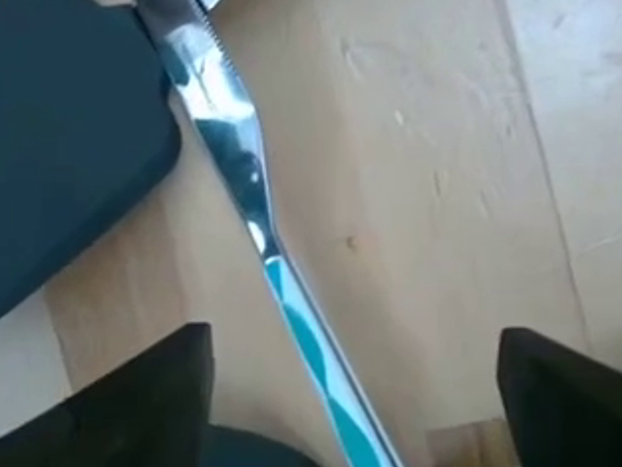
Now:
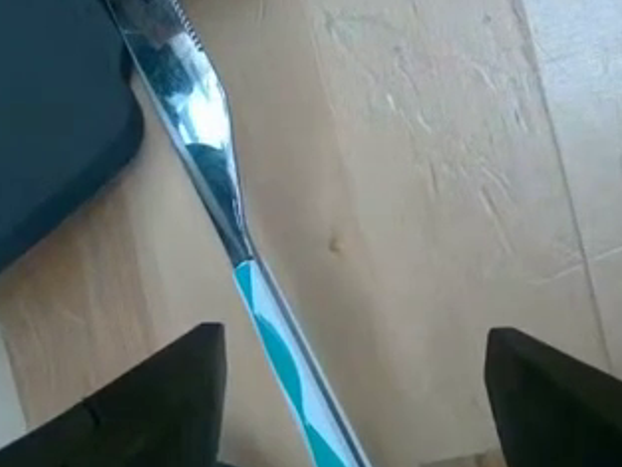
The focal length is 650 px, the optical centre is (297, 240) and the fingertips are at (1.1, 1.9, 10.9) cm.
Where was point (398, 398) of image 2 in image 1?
[408, 375]
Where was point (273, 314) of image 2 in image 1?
[299, 304]
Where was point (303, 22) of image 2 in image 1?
[321, 48]
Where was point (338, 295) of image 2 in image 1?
[356, 285]
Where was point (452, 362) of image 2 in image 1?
[455, 343]
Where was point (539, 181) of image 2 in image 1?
[528, 186]
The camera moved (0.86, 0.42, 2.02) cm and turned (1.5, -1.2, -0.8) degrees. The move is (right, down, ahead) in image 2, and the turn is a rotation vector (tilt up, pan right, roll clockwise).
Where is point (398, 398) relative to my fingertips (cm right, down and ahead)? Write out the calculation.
In image 1: (408, 375)
Lens distortion: small
Without the rotation = (408, 375) rotated by (-1.5, 1.2, 0.8) degrees = (421, 395)
Disparity in x = 421 − 398 = 23 px
Pixels from centre = 421 − 297 = 124 px
Depth = (focal length × move right − pixels from centre × move ahead) / disparity = (650 × 0.86 − 124 × 2.02) / 23 = (559 − 250.48) / 23 = 308.52 / 23 = 13.4 cm
Right of the camera = (x − centre x) × depth / focal length = (398 − 297) × 13.4 / 650 = 2.1 cm
Down from the camera = (y − centre y) × depth / focal length = (398 − 240) × 13.4 / 650 = 3.3 cm
Offset = (right, down, depth) − fingertips = (2.1, 3.3, 13.4) − (1.1, 1.9, 10.9) = (1.0, 1.4, 2.5) cm
Between the fingers? no
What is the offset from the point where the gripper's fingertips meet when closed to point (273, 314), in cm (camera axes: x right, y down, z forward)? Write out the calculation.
In image 1: (299, 304)
Lens distortion: small
Without the rotation = (299, 304) rotated by (-1.5, 1.2, 0.8) degrees = (312, 321)
Disparity in x = 312 − 273 = 39 px
Pixels from centre = 312 − 297 = 15 px
Depth = (focal length × move right − pixels from centre × move ahead) / disparity = (650 × 0.86 − 15 × 2.02) / 39 = (559 − 30.3) / 39 = 528.7 / 39 = 13.6 cm
Right of the camera = (x − centre x) × depth / focal length = (273 − 297) × 13.6 / 650 = -0.5 cm
Down from the camera = (y − centre y) × depth / focal length = (314 − 240) × 13.6 / 650 = 1.5 cm
Offset = (right, down, depth) − fingertips = (-0.5, 1.5, 13.6) − (1.1, 1.9, 10.9) = (-1.6, -0.4, 2.7) cm
Between the fingers? no
